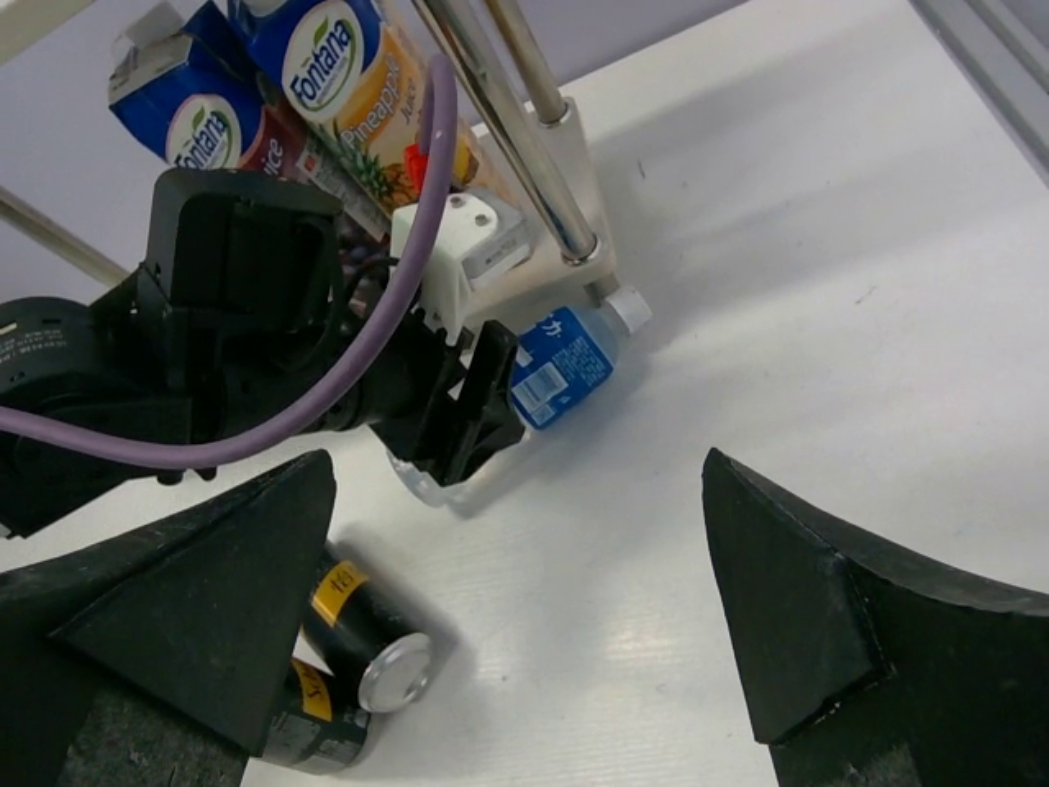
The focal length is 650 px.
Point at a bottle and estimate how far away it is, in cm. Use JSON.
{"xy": [569, 351], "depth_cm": 42.9}
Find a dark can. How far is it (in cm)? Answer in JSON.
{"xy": [363, 638], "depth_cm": 39.9}
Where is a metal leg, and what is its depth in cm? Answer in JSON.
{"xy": [485, 94], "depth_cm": 34.3}
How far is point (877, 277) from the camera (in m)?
0.425
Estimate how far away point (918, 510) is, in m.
0.351
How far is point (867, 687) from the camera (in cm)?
7.3
